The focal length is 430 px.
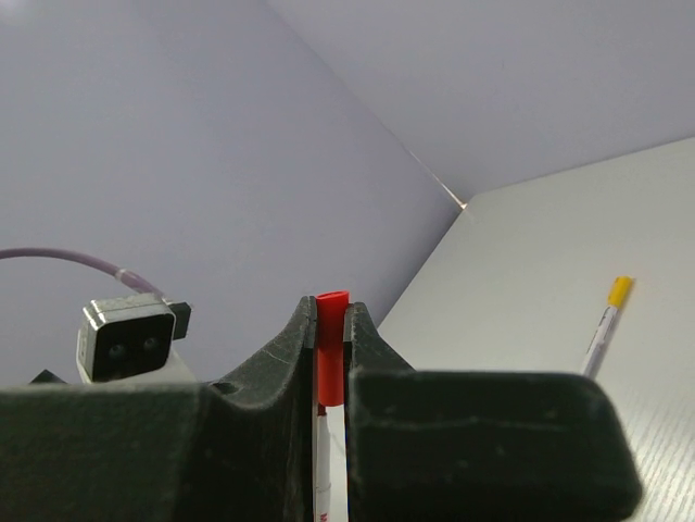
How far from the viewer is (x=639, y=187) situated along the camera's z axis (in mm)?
549

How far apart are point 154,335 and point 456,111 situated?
2.223 ft

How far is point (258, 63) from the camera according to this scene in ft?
2.660

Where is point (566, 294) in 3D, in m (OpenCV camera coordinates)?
(0.255, 0.044, 0.514)

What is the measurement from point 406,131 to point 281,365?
0.866 metres

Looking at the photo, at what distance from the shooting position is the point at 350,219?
0.873m

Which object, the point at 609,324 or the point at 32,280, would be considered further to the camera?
the point at 32,280

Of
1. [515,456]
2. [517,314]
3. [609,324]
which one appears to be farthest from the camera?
[517,314]

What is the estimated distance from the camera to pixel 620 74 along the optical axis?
54.0 cm

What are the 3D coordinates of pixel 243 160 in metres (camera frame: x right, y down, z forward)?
(-0.207, -0.180, 0.790)

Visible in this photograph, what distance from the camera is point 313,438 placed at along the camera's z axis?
0.113m

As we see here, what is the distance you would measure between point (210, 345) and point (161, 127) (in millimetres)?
387

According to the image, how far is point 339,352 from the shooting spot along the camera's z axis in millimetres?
148

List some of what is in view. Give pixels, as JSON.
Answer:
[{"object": "pen", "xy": [325, 457]}]

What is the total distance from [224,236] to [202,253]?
0.049 metres

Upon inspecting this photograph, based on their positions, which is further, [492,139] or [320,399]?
[492,139]

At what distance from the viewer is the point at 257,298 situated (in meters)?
0.789

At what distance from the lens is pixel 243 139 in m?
0.792
